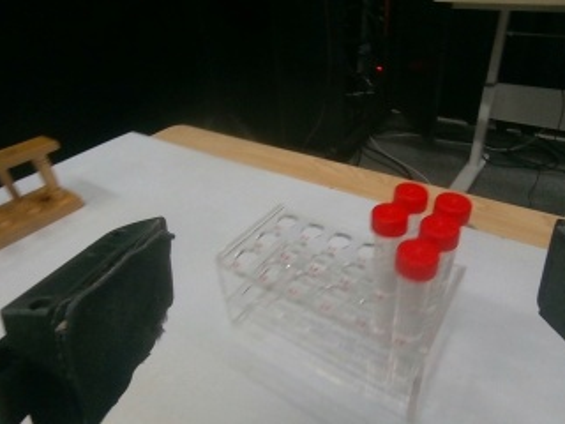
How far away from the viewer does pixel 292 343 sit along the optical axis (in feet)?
0.968

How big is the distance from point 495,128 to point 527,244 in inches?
74.66

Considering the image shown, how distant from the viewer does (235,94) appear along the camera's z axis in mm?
1661

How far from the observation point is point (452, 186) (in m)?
1.543

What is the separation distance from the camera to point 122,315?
2.94 inches

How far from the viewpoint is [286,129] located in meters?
1.688

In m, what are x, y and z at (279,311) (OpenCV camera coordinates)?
(-0.002, 0.083, 0.319)

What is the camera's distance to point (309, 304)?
0.237 meters

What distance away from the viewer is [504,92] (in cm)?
146.3

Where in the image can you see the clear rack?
(331, 292)

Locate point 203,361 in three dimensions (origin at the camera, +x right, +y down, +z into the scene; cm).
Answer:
(-5.8, 11.1, 29.1)

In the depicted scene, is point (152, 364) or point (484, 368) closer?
point (484, 368)

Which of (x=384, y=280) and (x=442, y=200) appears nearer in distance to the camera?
(x=442, y=200)

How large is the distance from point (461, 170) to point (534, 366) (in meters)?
1.533

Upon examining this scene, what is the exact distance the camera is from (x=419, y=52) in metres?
1.664

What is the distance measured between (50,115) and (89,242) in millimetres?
959

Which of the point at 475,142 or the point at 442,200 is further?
the point at 475,142

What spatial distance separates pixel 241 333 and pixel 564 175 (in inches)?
70.20
